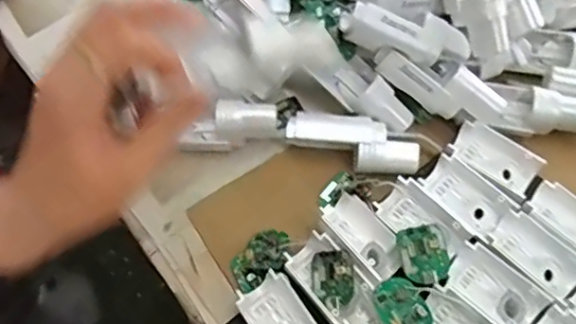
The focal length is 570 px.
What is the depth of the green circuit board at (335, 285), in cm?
34.7
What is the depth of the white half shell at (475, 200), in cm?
37.6
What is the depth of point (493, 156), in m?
0.38
